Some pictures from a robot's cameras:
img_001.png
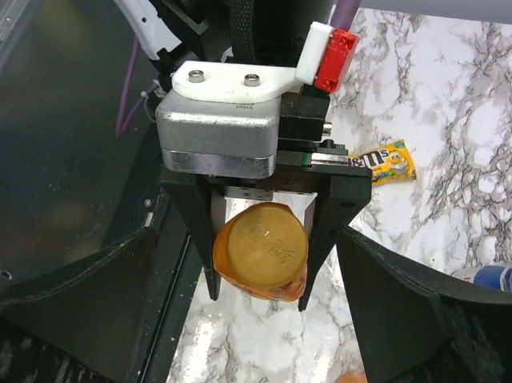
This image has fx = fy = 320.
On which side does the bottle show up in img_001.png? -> right
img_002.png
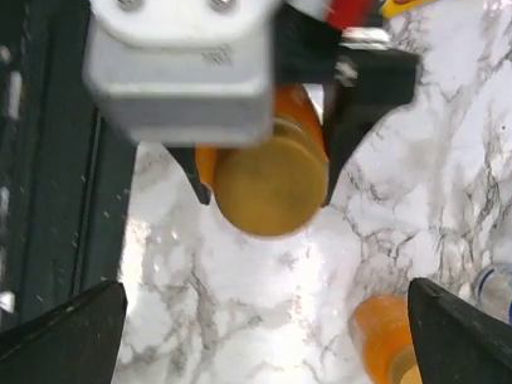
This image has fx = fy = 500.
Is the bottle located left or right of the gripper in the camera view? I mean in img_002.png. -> right
